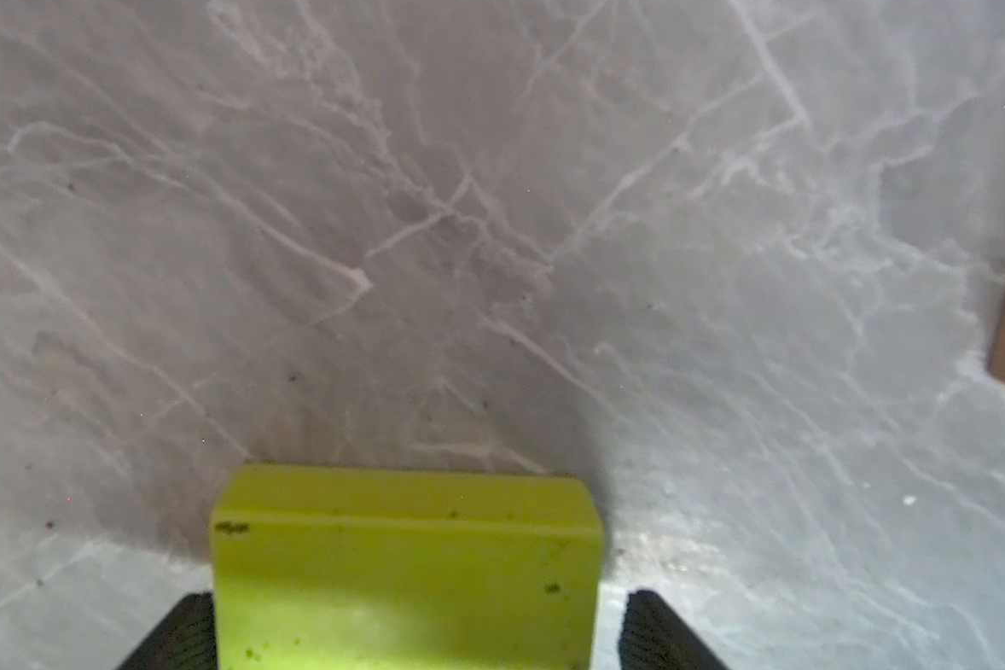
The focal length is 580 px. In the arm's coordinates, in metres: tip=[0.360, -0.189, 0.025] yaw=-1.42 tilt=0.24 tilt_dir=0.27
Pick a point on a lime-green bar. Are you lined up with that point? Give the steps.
Lime-green bar: pixel (405, 585)
Spot straight below the gripper: (416, 632)
Error right in the image ≈ -0.001 m
Error up in the image ≈ 0.011 m
Image right, in the arm's axes = (cos(yaw), sin(yaw)) = (cos(-1.42), sin(-1.42)) = (0.150, -0.989)
Image up, in the arm's axes = (-sin(yaw), cos(yaw)) = (0.989, 0.150)
Move = error right × image right + error up × image up = -0.001 × (0.150, -0.989) + 0.011 × (0.989, 0.150) = (0.011, 0.003) m
New position = tip + move = (0.360, -0.189) + (0.011, 0.003) = (0.371, -0.186) m
Length of the move = √(0.011² + 0.003²) = 0.011 m
Lined up (within 0.02 m)? 0.011 < 0.02, so yes
